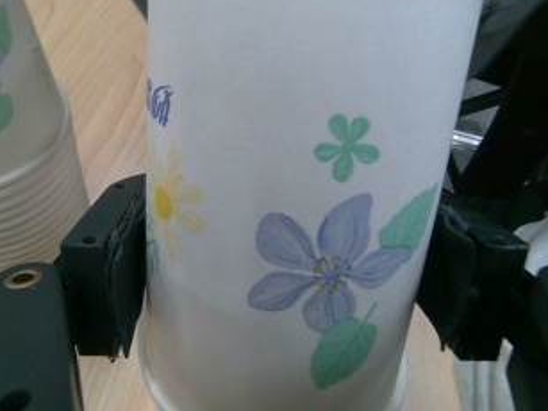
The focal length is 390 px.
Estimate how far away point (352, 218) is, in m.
0.062
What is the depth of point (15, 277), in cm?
7.0
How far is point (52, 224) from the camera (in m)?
0.165
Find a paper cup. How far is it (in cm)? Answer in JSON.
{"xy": [306, 74], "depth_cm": 5.4}
